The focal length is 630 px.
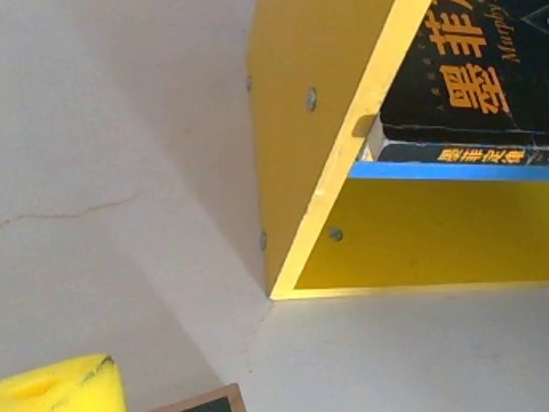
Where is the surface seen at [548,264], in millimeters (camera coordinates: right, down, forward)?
(184, 40, 411)

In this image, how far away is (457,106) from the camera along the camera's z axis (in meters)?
0.245

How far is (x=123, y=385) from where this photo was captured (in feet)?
1.113

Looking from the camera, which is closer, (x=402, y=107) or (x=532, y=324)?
(x=402, y=107)

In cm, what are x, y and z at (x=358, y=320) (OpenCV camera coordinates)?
(5.1, 6.8, 37.9)

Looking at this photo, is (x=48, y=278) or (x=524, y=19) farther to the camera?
(x=48, y=278)

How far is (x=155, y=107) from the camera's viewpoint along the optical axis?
434mm

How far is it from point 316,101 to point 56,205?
189 mm

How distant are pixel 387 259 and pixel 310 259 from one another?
0.049 meters

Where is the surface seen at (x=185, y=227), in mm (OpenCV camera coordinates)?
(-53, 12, 391)

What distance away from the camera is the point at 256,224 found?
0.401 meters

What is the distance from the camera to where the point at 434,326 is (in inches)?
15.11

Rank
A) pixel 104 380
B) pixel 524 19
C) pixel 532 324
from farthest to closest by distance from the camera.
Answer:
pixel 532 324 > pixel 524 19 > pixel 104 380

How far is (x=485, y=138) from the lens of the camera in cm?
24.0

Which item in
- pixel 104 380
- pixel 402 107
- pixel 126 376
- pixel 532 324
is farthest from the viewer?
pixel 532 324

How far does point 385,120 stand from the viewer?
0.234 metres

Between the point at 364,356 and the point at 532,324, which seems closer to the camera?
the point at 364,356

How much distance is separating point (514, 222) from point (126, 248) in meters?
0.255

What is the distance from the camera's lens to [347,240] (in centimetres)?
39.2

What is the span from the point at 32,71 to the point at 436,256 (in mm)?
295

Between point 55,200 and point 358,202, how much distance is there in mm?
186

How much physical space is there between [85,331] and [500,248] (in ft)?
0.854

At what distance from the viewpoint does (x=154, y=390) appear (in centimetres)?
34.0
